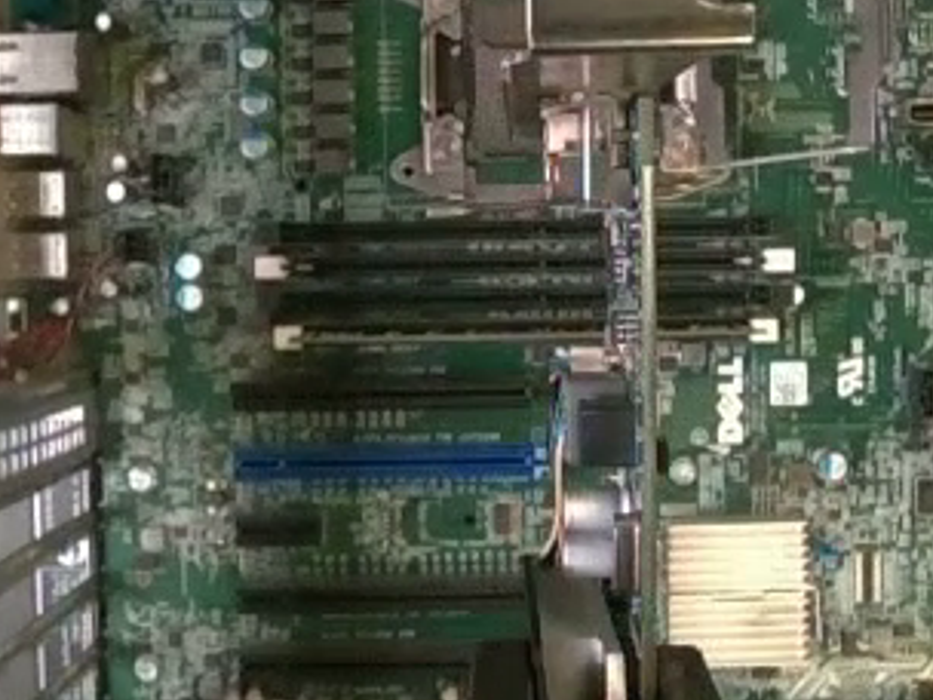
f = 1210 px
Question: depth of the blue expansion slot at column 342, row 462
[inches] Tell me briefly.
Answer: I'd estimate 14.3 inches.

